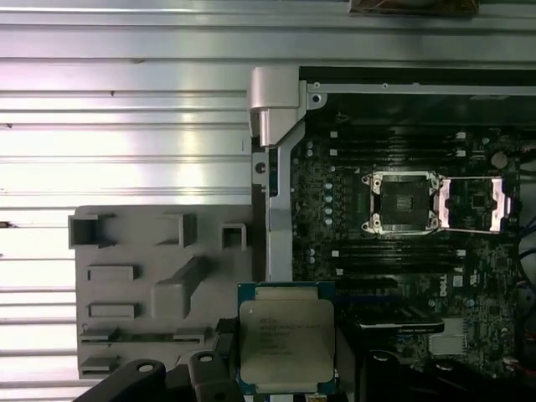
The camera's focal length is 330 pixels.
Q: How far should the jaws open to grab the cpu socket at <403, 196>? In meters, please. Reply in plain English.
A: Side to side, the width of the cpu socket at <403, 196> is about 0.080m.
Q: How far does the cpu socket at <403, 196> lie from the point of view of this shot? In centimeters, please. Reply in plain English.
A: Along the camera's viewing axis, the cpu socket at <403, 196> is 39.2cm out.
